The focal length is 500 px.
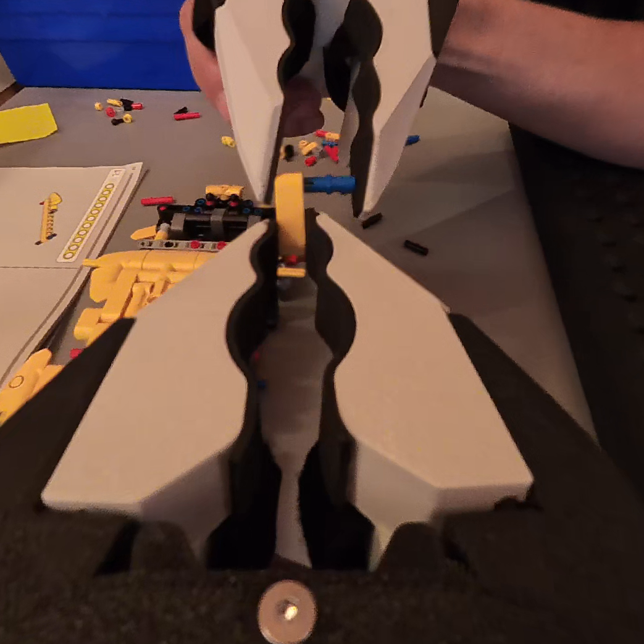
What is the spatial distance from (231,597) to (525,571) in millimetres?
33

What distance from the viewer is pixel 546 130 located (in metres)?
0.31

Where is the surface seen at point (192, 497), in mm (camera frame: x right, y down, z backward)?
(-17, 22, -68)

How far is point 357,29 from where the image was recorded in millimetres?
167

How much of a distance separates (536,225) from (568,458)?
0.29m

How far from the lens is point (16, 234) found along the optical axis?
0.34 m

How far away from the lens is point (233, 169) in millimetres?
389

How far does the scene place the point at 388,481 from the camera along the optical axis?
7.1 cm

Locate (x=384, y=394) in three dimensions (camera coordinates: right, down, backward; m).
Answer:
(0.010, 0.010, -0.081)

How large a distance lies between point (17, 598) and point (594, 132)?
1.148 ft

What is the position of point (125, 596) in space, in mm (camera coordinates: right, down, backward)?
(-20, 27, -54)

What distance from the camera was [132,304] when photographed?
0.678 ft

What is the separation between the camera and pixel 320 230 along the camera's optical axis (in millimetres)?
122

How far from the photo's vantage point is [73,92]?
49.5 centimetres

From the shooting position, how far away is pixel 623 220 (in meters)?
0.31
